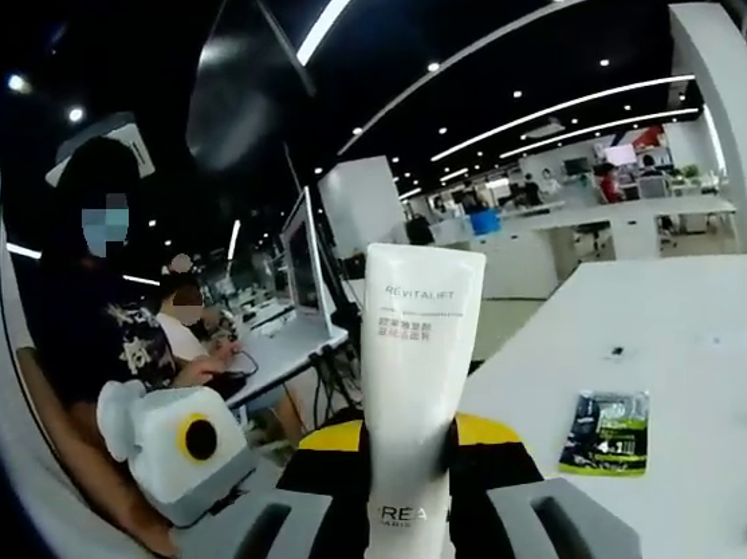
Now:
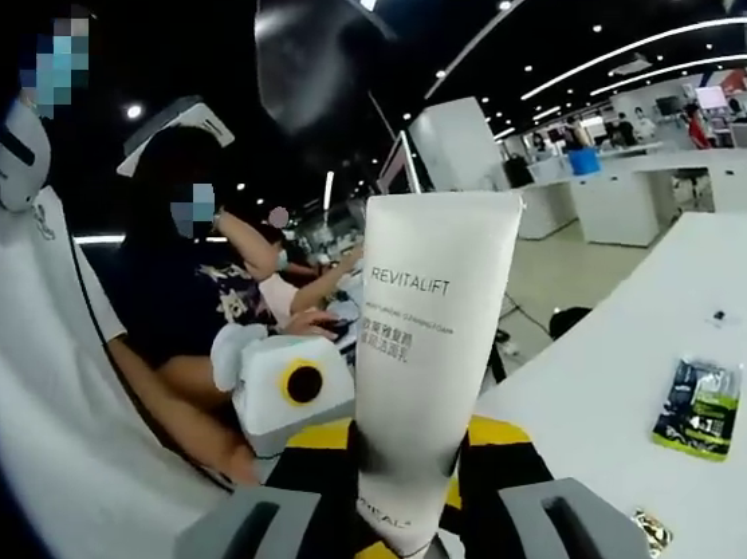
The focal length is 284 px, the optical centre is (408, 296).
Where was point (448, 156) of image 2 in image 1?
[353, 214]
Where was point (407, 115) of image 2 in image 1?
[318, 170]
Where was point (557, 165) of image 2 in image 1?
[458, 226]
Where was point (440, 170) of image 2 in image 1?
[345, 227]
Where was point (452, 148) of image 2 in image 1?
[357, 206]
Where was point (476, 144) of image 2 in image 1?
[384, 202]
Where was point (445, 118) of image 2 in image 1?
[355, 175]
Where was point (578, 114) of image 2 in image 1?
[485, 176]
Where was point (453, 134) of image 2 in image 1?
[362, 192]
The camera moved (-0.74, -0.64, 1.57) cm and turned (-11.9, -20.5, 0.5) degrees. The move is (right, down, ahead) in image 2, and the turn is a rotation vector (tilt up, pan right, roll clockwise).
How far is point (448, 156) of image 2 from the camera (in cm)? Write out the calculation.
Same point in image 1: (353, 214)
Lens distortion: too large to triangulate
Depth by eye ≈ 422.1 cm
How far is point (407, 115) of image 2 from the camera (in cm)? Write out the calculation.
Same point in image 1: (318, 170)
Lens distortion: too large to triangulate
Depth by eye ≈ 433.6 cm
